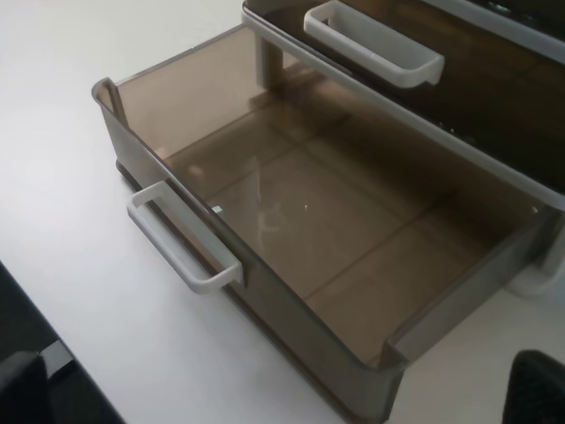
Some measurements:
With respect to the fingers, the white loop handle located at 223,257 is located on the left.
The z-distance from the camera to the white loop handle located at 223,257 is 39.9 centimetres.
